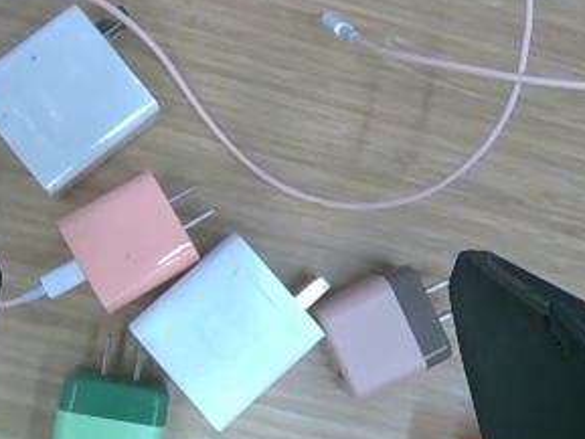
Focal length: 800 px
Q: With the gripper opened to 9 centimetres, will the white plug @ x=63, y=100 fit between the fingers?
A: Yes.
